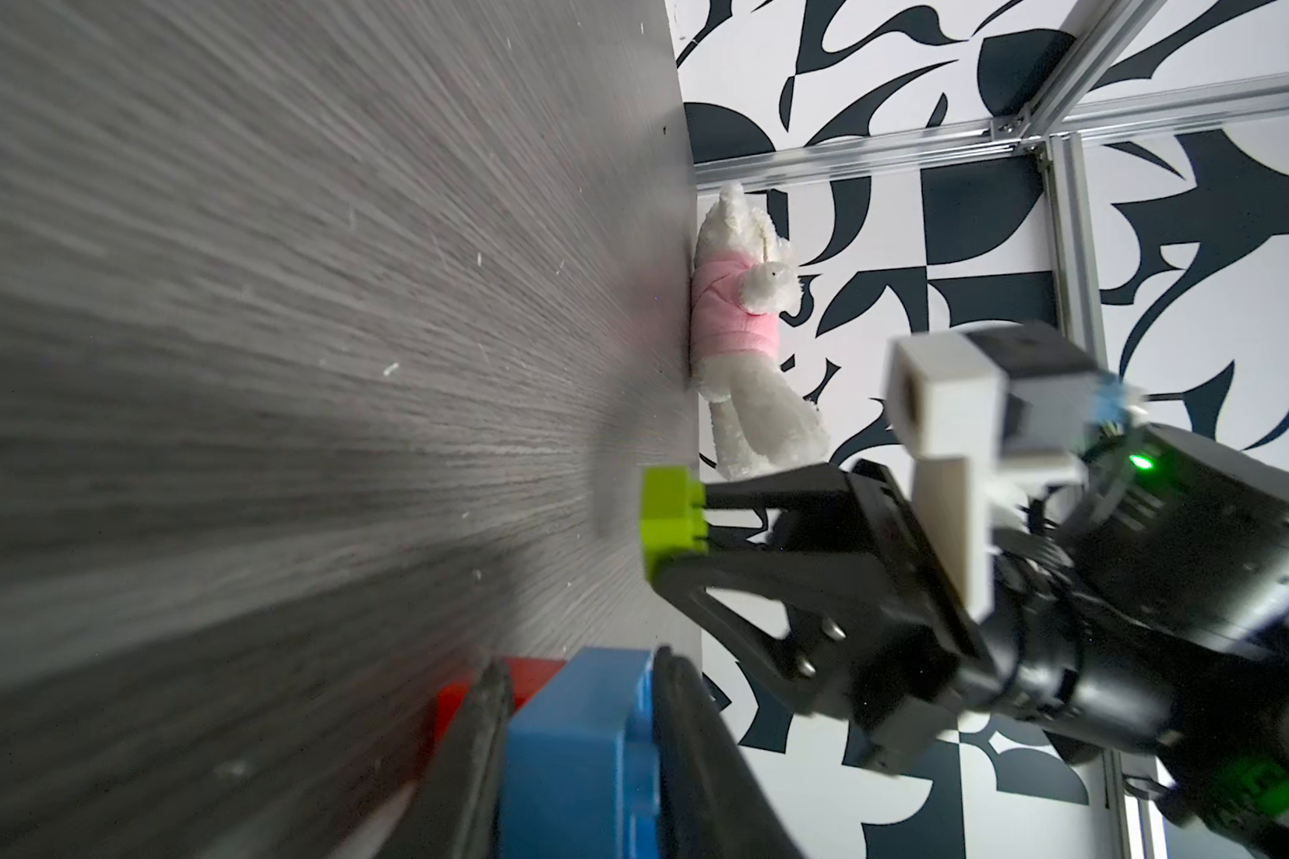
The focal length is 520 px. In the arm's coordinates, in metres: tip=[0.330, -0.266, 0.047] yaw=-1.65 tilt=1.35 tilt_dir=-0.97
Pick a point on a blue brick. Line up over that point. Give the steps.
Blue brick: at (575, 763)
Going straight down, the gripper lands at: (428, 676)
Error right in the image ≈ -0.017 m (measured parallel to the ground, though from here the point appears right of the landing spot)
Error up in the image ≈ -0.004 m
Image right, in the arm's axes = (cos(yaw), sin(yaw)) = (cos(-1.65), sin(-1.65)) = (-0.079, -0.997)
Image up, in the arm's axes = (-sin(yaw), cos(yaw)) = (0.997, -0.079)
Move = error right * image right + error up * image up = -0.017 * (-0.079, -0.997) + (-0.004) * (0.997, -0.079) = (-0.003, 0.017) m
Goal = tip + move = (0.330, -0.266) + (-0.003, 0.017) = (0.327, -0.249) m
Length of the move = sqrt((-0.003)^2 + 0.017^2) = 0.017 m
Lined up before the move (within 0.02 m)? 0.017 < 0.02, so yes
